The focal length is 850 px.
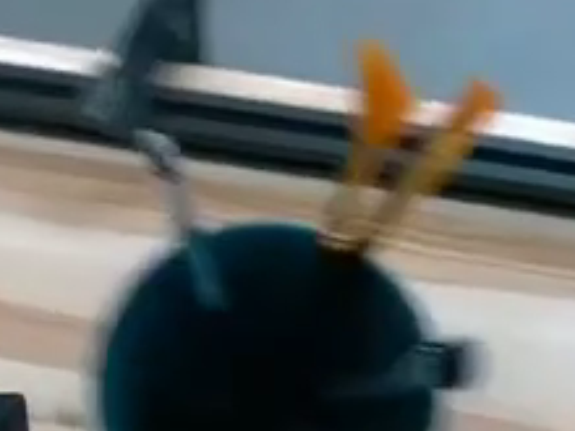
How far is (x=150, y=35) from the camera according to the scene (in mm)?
325

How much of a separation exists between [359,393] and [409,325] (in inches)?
0.92

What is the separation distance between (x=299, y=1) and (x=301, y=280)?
134.5cm

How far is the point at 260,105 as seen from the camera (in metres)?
0.337

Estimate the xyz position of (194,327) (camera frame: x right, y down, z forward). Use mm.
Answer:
(-25, 30, 223)

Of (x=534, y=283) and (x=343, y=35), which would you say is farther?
(x=343, y=35)

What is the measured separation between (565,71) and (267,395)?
134.1 centimetres

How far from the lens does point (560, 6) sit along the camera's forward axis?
1538 mm

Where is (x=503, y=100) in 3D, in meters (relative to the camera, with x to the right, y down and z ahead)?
(0.349, -0.184, 1.436)

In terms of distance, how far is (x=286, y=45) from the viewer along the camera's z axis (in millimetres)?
1460

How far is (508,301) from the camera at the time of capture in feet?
1.065

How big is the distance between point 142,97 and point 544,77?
4.090 ft

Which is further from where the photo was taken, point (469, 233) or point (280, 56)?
point (280, 56)

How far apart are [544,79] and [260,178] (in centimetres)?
121.9

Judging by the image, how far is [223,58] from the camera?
1440 mm

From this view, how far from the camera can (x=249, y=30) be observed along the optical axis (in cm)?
147.3

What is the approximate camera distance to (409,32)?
149.1cm

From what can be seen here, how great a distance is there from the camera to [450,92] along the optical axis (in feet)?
4.715

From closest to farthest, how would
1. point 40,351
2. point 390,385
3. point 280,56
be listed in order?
point 390,385, point 40,351, point 280,56

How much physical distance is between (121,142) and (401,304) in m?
0.173

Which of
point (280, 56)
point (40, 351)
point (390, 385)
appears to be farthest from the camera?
point (280, 56)

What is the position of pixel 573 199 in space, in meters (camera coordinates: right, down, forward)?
(0.108, -0.005, 0.333)

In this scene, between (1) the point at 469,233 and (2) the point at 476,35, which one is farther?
(2) the point at 476,35
